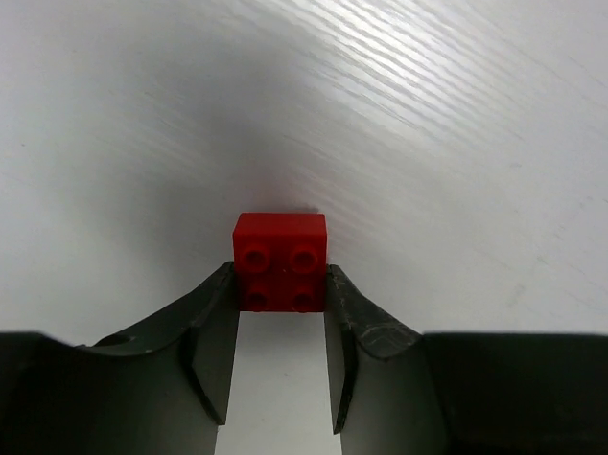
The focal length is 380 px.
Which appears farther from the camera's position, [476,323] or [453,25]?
[476,323]

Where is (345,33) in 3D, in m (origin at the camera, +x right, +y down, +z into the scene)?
(0.014, -0.064, 0.124)

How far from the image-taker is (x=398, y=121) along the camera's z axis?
0.449 ft

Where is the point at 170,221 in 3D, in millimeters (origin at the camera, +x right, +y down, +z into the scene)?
(-53, -2, 148)

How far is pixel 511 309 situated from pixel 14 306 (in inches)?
8.77

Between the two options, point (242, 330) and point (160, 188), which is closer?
point (160, 188)

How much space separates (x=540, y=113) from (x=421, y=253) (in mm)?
68

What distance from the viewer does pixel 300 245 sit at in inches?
5.03

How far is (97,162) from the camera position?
0.136 meters

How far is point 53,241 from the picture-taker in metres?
0.148

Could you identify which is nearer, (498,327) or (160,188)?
(160,188)

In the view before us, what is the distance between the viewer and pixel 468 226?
0.156 metres

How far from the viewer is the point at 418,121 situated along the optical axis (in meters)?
0.137

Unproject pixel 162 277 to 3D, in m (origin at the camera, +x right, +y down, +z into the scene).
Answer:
(-0.060, 0.021, 0.157)

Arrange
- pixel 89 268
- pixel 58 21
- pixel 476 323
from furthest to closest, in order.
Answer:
pixel 476 323, pixel 89 268, pixel 58 21

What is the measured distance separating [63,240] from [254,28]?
0.110 m

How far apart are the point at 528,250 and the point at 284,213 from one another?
10.6cm

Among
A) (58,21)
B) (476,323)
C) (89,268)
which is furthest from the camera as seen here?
(476,323)

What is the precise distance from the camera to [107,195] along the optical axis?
5.58 inches

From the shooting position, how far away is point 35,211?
142mm

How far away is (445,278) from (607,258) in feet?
0.235

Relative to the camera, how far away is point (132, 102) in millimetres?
129

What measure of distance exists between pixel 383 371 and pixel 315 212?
103 millimetres
